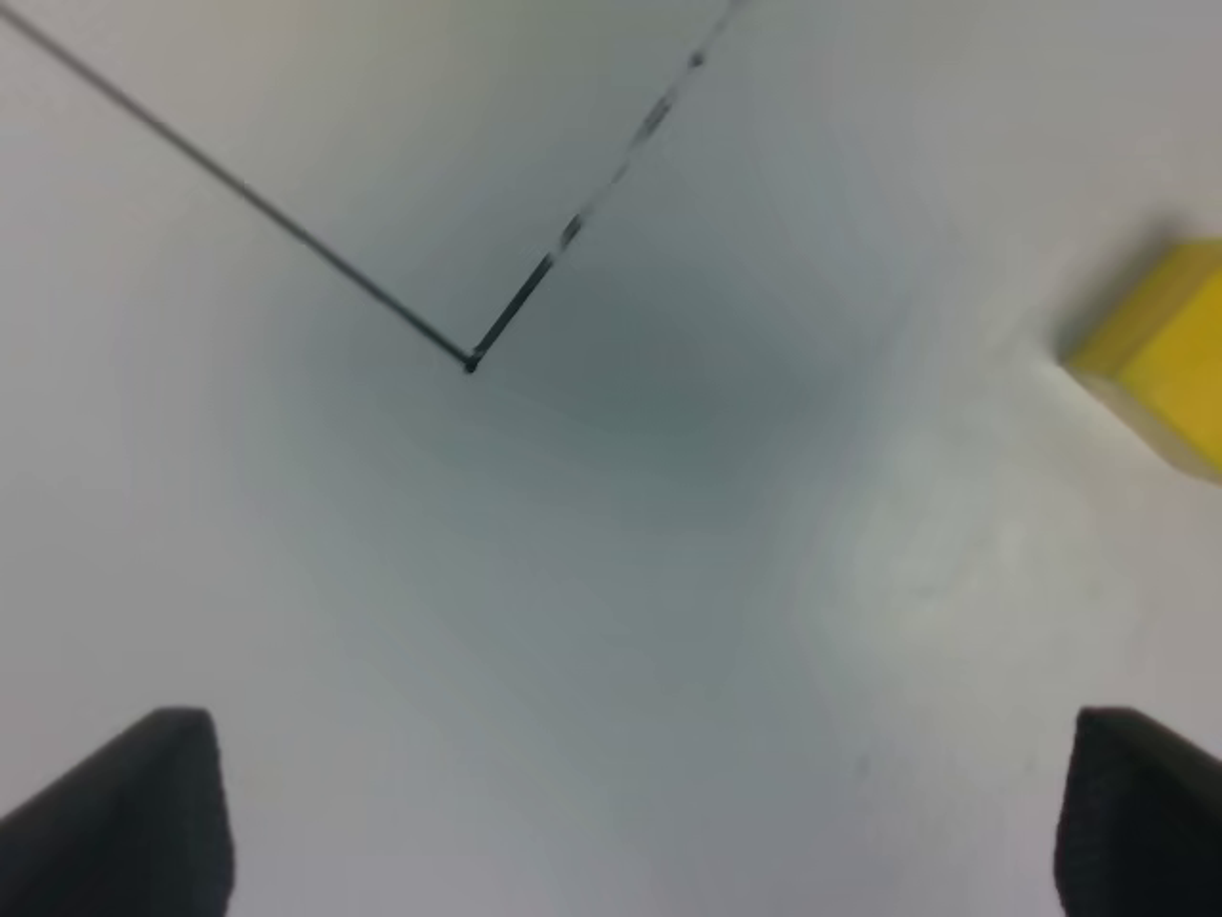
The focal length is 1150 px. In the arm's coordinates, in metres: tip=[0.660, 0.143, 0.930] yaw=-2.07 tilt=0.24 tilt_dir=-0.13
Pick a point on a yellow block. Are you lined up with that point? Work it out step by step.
Yellow block: at (1152, 362)
Going straight down, the gripper lands at: (693, 455)
Error right in the image ≈ 0.101 m
Error up in the image ≈ 0.026 m
Image right, in the arm's axes = (cos(yaw), sin(yaw)) = (cos(-2.07), sin(-2.07)) = (-0.479, -0.878)
Image up, in the arm's axes = (-sin(yaw), cos(yaw)) = (0.878, -0.479)
Move = error right × image right + error up × image up = 0.101 × (-0.479, -0.878) + 0.026 × (0.878, -0.479) = (-0.026, -0.101) m
Goal = tip + move = (0.660, 0.143) + (-0.026, -0.101) = (0.634, 0.042) m
Length of the move = √((-0.026)² + (-0.101)²) = 0.104 m
Lined up (within 0.02 m)? 0.104 ≥ 0.02, so no
